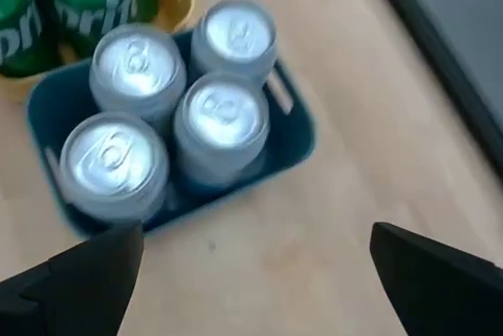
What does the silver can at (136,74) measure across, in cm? 6.0
